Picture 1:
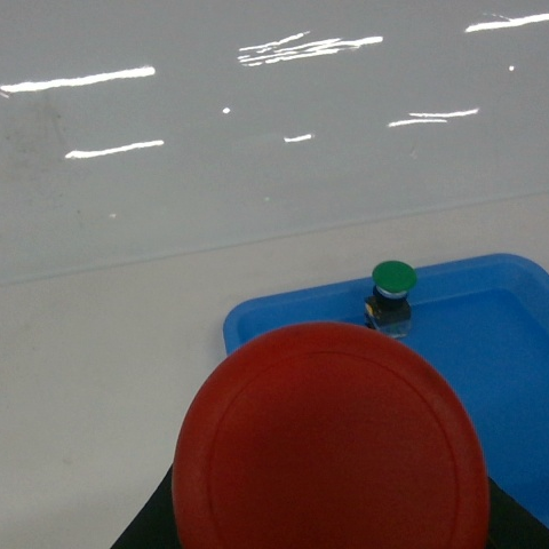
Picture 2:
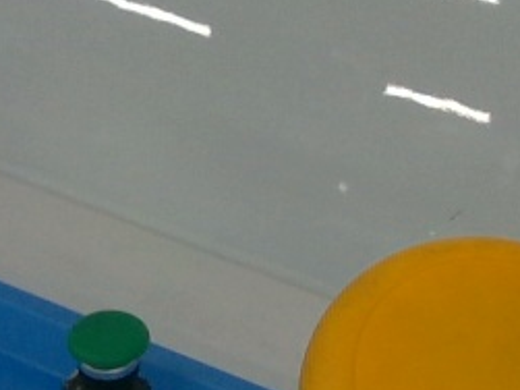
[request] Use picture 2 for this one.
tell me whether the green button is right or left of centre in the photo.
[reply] left
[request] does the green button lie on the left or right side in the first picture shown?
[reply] right
